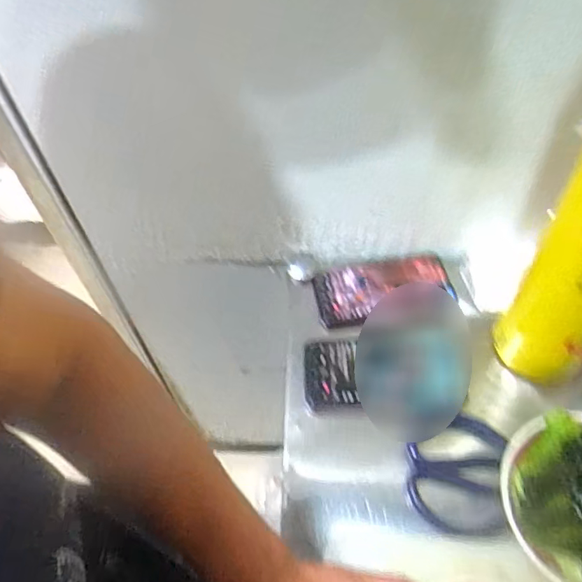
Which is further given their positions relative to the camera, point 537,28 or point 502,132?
point 502,132

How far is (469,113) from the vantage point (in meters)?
0.458

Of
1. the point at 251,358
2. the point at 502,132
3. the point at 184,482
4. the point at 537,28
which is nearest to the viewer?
the point at 184,482

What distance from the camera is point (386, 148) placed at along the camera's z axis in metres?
0.506

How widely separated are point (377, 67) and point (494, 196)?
185 mm

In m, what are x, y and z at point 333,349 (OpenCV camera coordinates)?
(0.047, 0.065, 0.540)

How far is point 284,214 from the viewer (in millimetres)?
595

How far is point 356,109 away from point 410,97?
53mm

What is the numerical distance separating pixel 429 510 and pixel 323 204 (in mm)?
339

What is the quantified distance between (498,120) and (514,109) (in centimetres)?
1.6

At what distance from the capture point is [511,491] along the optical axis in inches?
15.62

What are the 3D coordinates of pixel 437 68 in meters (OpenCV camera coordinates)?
(0.131, -0.199, 0.437)

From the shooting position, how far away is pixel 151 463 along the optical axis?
1.047 feet

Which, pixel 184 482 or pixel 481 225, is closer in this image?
pixel 184 482

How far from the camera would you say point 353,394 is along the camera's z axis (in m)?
0.502

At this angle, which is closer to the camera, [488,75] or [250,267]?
[488,75]

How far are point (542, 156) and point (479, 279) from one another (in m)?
0.170

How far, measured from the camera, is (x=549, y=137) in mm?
456

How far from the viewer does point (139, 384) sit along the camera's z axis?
1.053 ft

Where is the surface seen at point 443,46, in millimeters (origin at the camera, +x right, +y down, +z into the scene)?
(132, -212, 423)

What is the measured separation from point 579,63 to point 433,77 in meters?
0.116

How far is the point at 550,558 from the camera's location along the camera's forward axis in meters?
0.367

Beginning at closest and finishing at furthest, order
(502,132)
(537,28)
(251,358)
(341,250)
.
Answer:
(537,28) → (502,132) → (341,250) → (251,358)
